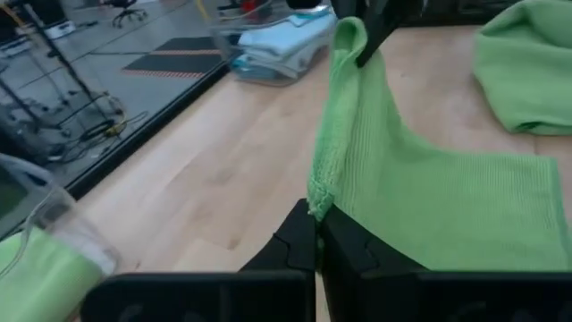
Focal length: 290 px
I need to know if point 340,153 is closer than 8 centimetres to the camera. (Y/N) N.
What's the depth to point 368,24 in cm? Around 21.0 centimetres.
How much deeper does point 153,69 sit in the image than point 298,148 in cm? Around 280.3 centimetres.
Given point 307,144 and point 241,102, return the one farther from the camera. Point 241,102.
distance camera point 29,224
(Unit: cm) Around 32.8 centimetres.
Distance between point 241,102 and point 368,24 please
(Unit: cm) Around 30.6 centimetres.
